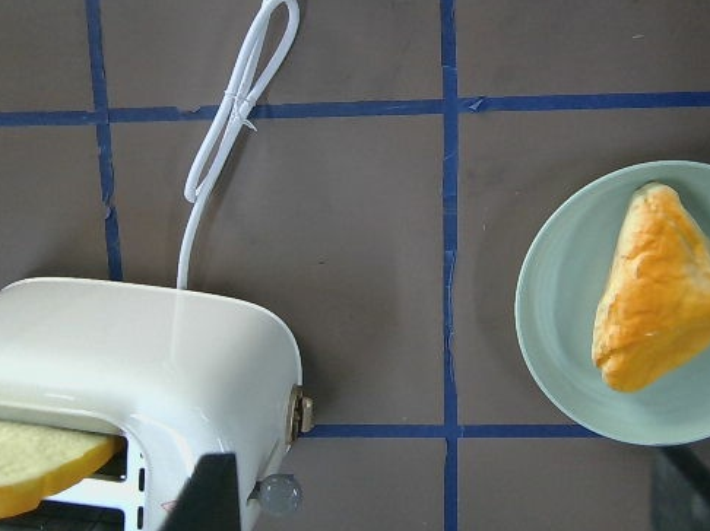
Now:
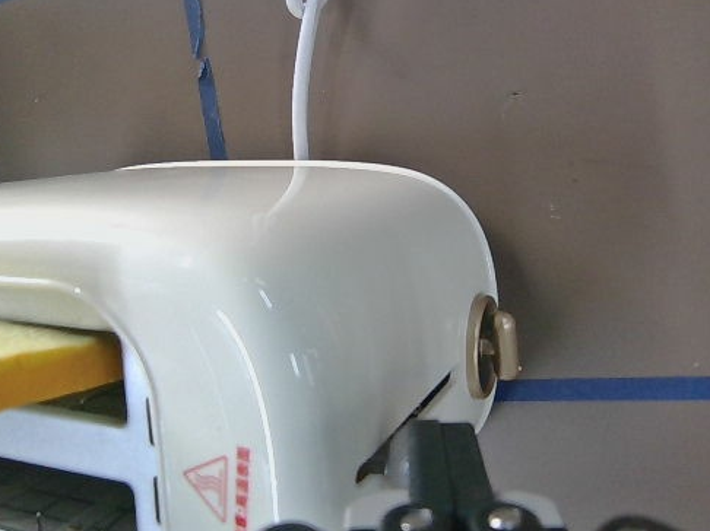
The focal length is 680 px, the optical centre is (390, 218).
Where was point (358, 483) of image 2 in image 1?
[247, 504]
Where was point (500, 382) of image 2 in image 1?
[299, 432]
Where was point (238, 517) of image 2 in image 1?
hidden
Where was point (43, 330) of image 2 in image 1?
[75, 432]
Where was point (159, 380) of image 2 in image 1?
[154, 463]
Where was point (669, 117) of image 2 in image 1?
[402, 289]
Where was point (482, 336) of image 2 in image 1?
[295, 410]
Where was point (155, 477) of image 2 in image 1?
[141, 507]
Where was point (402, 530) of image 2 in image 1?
on the gripper
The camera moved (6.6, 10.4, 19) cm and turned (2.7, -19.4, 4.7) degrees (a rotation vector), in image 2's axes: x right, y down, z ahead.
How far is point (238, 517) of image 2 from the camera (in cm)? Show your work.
Match in image 1: hidden, so can't triangulate
Estimated depth: about 16.0 cm
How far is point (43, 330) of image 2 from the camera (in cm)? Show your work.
Match in image 1: (75, 432)
Lens distortion: small
Without the rotation = (75, 432) rotated by (-2.7, 19.4, -4.7) degrees = (340, 462)
Shift in x = 340 - 43 = 297 px
Pixels from centre = 340 - 390 = -50 px
Depth = (focal length * move right - pixels from centre * move ahead) / shift = (680 * 6.6 - (-50) * 19) / 297 = (4488 - (-950)) / 297 = 5438 / 297 = 18.3 cm
